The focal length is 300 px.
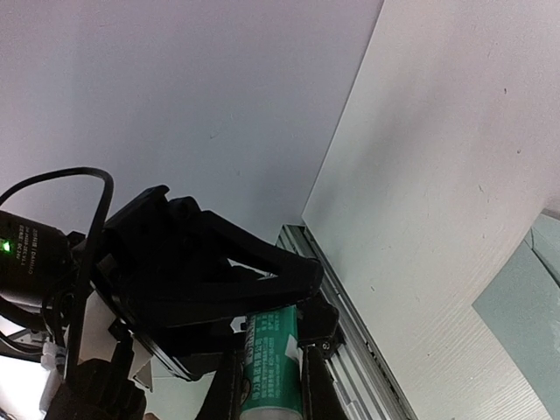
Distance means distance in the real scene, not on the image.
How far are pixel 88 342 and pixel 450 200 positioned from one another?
1.240 feet

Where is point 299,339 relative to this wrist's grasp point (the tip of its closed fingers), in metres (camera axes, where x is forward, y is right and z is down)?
(0.022, 0.011, 0.000)

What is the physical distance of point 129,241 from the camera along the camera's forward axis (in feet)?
0.425

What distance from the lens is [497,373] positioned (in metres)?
0.227

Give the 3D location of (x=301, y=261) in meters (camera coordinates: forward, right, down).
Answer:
(0.119, 0.011, 0.020)

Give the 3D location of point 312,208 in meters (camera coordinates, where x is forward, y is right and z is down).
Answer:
(0.629, 0.081, -0.004)

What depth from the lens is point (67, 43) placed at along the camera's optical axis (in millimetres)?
334

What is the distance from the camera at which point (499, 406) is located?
212mm

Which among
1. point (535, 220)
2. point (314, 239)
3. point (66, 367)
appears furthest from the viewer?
point (314, 239)

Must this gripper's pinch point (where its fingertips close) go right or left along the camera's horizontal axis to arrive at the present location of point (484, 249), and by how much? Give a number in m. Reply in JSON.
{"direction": "right", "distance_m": 0.231}

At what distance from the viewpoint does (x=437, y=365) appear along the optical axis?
0.305 meters

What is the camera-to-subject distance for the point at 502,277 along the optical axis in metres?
0.246

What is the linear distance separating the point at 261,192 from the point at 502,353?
1.638 ft

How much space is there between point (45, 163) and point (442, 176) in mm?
626

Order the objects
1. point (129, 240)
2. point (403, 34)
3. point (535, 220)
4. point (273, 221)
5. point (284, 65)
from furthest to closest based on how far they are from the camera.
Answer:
1. point (273, 221)
2. point (284, 65)
3. point (403, 34)
4. point (535, 220)
5. point (129, 240)

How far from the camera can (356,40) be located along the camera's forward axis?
47.0 centimetres

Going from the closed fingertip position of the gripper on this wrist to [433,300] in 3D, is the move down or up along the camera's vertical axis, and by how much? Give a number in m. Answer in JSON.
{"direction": "down", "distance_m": 0.061}

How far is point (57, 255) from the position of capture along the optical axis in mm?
154

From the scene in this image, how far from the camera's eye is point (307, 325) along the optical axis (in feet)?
0.394

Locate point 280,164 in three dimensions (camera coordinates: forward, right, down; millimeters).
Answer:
(584, 13, -89)

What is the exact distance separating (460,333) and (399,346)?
106 millimetres

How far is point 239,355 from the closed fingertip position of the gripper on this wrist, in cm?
1.3

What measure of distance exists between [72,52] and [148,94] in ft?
0.487

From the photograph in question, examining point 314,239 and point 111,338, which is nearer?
point 111,338

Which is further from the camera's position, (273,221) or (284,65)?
(273,221)

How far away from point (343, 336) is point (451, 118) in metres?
0.378

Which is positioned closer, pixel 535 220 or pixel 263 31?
pixel 535 220
